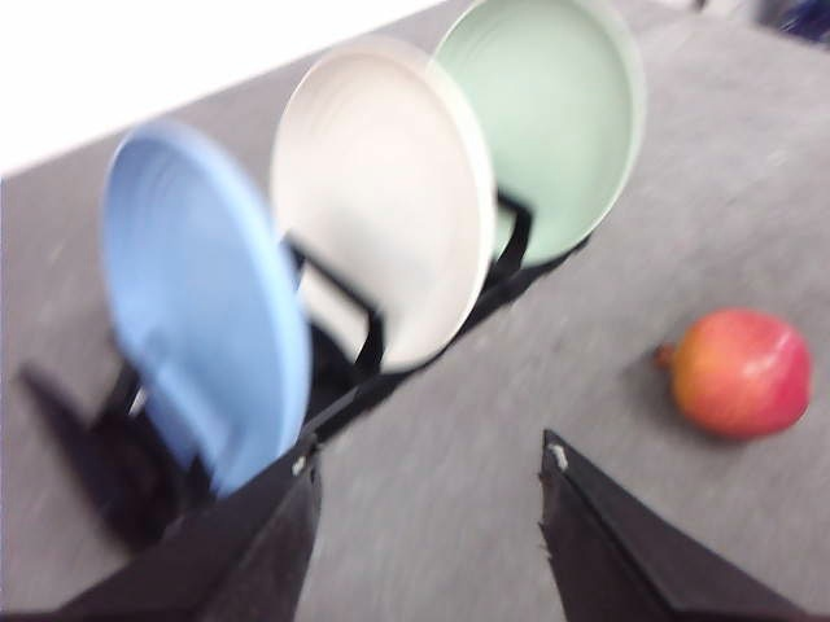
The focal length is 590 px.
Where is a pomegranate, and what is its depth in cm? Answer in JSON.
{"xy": [739, 366], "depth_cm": 35.0}
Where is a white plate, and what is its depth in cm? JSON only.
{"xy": [381, 174], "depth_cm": 40.3}
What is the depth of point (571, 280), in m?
0.500
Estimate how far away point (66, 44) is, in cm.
58.4
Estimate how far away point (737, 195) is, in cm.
57.5
